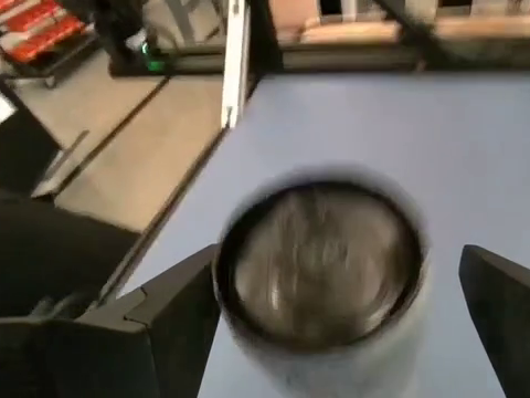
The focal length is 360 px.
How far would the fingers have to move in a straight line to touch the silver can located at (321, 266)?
25 mm
